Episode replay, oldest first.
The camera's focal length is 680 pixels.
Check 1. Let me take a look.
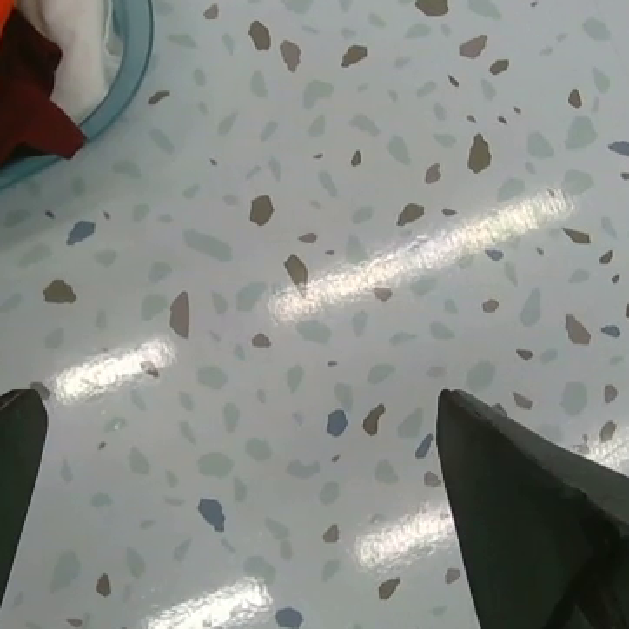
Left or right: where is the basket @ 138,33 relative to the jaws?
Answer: left
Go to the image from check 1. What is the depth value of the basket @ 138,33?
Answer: 344 mm
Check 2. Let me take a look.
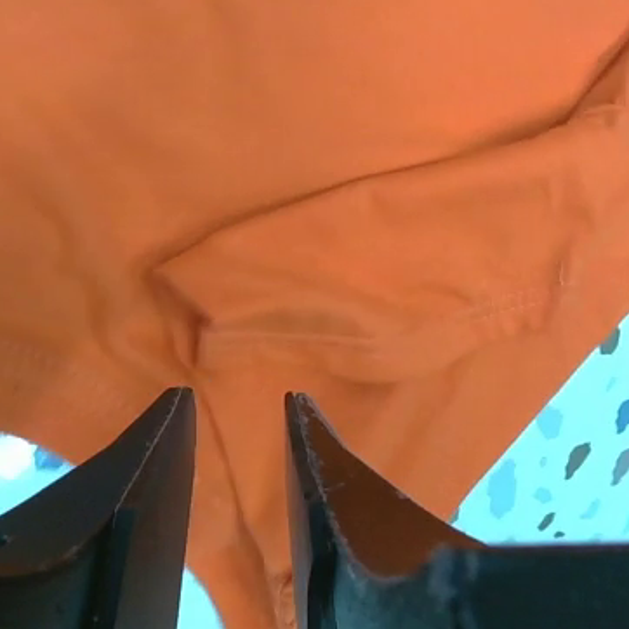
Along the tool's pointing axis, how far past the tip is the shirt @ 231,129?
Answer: 99 mm
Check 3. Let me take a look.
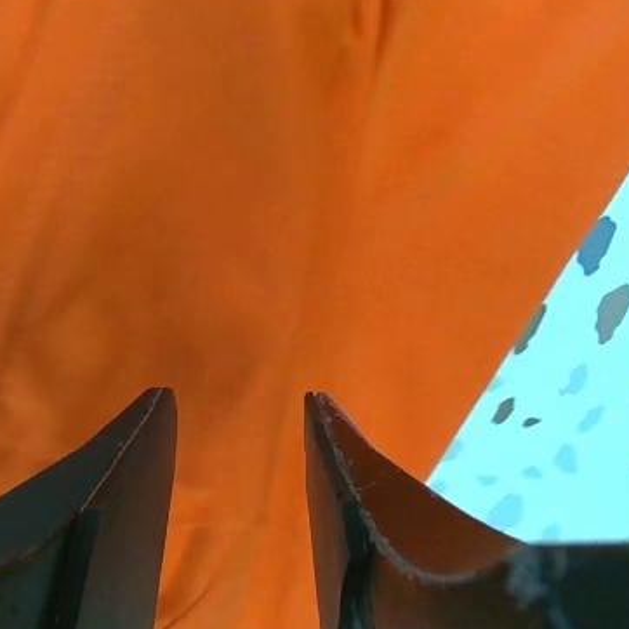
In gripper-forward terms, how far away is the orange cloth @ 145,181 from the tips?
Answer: 50 mm
